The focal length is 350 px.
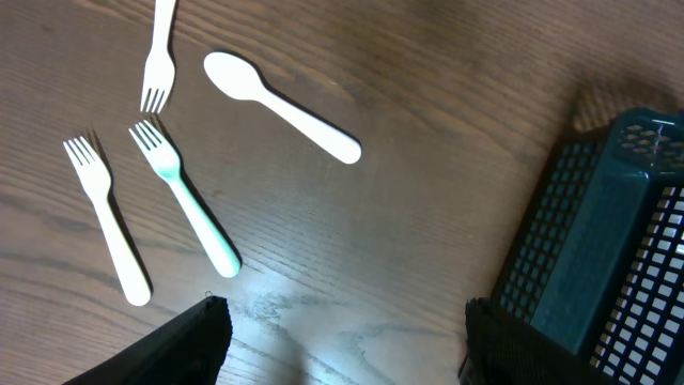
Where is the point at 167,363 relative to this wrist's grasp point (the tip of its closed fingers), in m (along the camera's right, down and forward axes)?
(-0.034, 0.000, -0.027)

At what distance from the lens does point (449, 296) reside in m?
0.34

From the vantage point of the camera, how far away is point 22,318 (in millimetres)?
327

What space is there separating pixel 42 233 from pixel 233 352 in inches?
8.32

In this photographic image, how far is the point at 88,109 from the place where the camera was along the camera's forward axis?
1.032 ft

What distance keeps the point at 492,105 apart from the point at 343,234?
18.5 cm

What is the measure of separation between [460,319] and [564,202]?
5.77 inches

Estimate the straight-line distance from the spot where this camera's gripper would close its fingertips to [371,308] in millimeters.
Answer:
255

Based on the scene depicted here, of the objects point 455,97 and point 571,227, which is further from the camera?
point 455,97

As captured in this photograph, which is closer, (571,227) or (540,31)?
(571,227)

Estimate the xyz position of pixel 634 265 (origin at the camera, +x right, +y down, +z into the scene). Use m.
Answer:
(0.270, 0.067, 0.320)

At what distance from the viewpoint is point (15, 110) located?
1.026ft

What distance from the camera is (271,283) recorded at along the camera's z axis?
332 millimetres

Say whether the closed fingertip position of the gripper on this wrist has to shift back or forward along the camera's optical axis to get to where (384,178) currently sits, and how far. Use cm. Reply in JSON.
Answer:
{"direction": "forward", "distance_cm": 23.2}

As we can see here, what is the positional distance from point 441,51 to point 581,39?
134 mm

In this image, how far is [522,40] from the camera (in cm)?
32.1

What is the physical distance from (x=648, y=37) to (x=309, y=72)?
32.0cm

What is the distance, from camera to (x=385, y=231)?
331 millimetres

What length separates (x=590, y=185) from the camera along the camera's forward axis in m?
0.25

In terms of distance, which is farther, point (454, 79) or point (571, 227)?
point (454, 79)

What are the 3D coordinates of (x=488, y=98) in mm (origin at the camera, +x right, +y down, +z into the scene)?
(136, -89, 324)

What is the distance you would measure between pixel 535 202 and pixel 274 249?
249mm

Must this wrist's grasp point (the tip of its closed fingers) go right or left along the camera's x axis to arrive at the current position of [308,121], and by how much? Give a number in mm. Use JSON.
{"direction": "left", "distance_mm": 32}

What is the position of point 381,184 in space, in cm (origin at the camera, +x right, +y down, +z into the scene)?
(3.5, -0.8, 32.7)

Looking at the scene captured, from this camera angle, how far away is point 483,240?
0.33 meters
